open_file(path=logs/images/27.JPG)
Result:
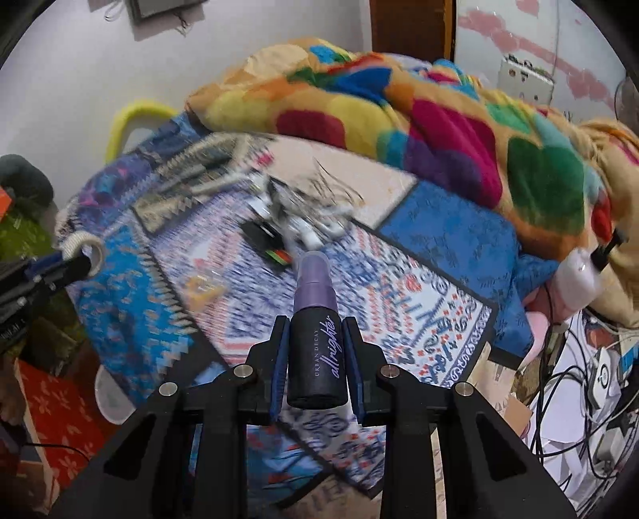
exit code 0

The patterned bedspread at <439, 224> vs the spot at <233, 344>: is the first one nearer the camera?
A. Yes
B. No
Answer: B
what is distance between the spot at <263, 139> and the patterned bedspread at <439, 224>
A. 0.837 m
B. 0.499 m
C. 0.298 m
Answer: C
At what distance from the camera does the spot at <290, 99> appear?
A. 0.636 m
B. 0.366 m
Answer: B
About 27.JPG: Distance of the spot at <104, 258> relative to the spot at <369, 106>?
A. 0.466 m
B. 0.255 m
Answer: A
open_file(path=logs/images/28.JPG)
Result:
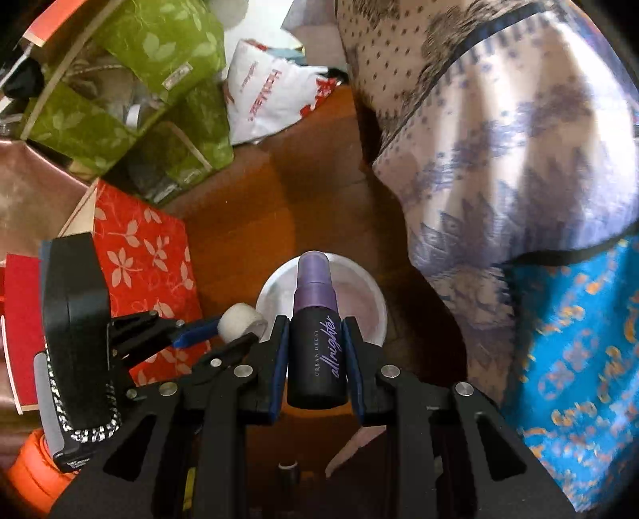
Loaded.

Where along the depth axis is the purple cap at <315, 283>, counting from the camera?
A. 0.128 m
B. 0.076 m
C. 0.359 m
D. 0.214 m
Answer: A
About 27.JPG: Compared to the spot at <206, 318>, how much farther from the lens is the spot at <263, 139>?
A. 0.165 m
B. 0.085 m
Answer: A
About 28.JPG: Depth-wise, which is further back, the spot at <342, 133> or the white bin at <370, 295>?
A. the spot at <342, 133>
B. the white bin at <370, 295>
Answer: A
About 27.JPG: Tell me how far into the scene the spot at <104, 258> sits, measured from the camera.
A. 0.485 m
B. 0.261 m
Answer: B
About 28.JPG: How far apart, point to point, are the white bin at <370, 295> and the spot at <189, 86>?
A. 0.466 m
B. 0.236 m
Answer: A
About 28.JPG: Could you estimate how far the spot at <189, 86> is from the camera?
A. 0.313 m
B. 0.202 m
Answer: A
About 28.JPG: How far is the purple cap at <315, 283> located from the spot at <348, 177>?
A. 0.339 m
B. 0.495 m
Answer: B
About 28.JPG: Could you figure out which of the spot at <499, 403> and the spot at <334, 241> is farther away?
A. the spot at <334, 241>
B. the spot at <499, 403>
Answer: A
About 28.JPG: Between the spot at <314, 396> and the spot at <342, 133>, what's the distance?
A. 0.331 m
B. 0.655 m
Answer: B
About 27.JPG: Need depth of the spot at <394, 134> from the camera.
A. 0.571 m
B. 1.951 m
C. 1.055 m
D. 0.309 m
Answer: D
